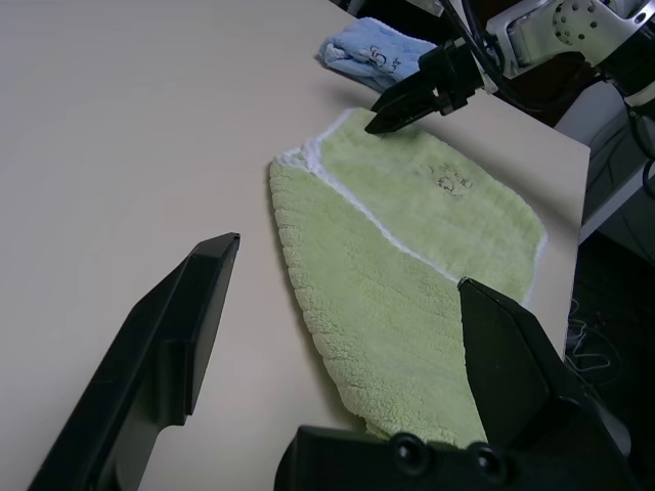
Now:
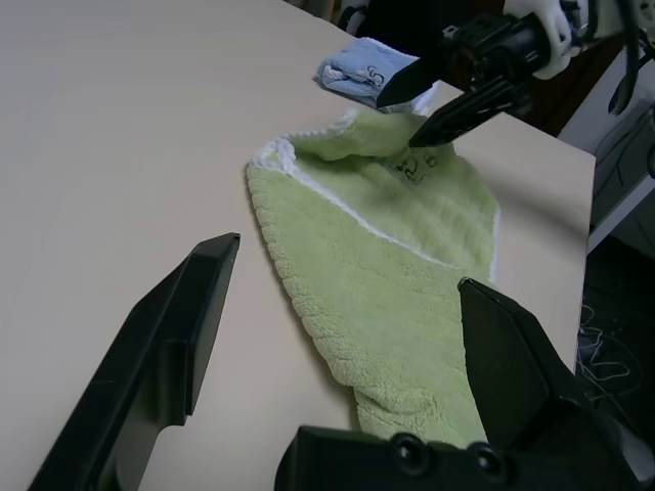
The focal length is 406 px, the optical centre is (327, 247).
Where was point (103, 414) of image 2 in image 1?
on the gripper
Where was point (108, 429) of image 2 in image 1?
on the gripper
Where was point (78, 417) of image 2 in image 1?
on the gripper
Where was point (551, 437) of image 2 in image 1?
on the gripper
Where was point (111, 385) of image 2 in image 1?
on the gripper
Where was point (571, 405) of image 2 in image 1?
on the gripper
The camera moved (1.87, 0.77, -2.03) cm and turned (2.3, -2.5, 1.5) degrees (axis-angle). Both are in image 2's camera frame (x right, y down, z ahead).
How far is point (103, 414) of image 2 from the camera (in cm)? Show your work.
In image 1: it moves with the camera, so can't triangulate
Depth by eye ≈ 6.1 cm
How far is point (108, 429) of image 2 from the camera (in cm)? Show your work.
In image 1: it moves with the camera, so can't triangulate
Depth by eye ≈ 6.0 cm
